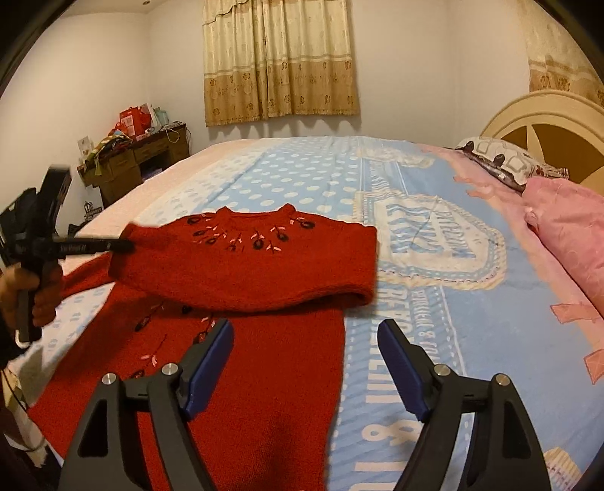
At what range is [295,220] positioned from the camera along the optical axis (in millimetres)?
421

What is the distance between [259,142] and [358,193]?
92.5 cm

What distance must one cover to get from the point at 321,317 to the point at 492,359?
196mm

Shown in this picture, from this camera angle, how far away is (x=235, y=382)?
177mm

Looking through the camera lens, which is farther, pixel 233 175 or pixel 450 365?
pixel 233 175

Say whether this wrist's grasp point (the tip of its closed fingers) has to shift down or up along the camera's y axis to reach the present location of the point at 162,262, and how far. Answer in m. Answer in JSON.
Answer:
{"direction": "up", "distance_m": 0.033}

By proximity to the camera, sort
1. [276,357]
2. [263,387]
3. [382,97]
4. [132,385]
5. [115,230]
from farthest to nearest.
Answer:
[382,97], [115,230], [276,357], [263,387], [132,385]

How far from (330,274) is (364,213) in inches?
8.29

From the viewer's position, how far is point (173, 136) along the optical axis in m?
1.87

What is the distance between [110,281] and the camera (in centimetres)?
32.0

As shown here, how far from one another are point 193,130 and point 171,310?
258.0cm

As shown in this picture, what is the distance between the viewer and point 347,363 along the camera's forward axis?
197 mm

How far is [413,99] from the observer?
1529 mm

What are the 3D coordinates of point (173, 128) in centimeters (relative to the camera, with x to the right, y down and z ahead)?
(-136.2, -136.2, 185.0)

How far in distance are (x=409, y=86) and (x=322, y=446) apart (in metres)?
2.31

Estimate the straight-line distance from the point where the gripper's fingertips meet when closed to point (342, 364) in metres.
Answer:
0.09

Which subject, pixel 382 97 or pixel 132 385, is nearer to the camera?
pixel 132 385

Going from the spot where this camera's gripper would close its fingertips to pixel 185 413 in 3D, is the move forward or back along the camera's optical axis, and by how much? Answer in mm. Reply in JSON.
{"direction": "back", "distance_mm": 72}

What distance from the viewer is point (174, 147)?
1.94 metres

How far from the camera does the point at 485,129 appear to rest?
1.06 metres

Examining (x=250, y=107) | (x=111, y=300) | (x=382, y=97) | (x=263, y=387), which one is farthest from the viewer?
(x=250, y=107)

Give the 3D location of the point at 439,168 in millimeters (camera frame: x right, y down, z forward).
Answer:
(478, -326, 687)

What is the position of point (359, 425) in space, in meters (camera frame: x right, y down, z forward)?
(0.041, 0.127, 0.142)

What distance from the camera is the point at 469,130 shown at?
51.58 inches

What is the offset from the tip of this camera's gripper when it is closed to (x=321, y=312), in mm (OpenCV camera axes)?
(16, 19, 115)

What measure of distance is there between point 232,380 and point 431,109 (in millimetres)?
2317

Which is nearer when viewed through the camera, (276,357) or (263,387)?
(263,387)
